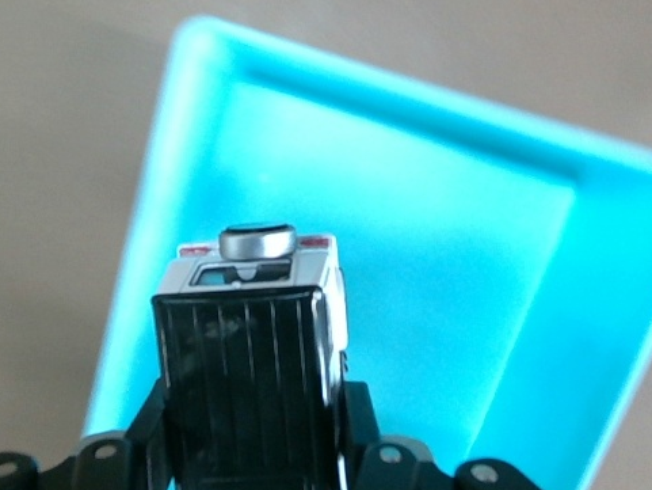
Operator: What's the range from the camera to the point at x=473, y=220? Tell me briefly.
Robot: 33.5 cm or so.
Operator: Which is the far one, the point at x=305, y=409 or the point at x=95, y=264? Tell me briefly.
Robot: It would be the point at x=95, y=264.
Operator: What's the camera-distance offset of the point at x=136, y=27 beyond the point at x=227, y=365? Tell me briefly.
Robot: Roughly 17.5 cm.
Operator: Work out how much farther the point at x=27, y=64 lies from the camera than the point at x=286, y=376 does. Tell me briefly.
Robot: It's 17.9 cm farther away.
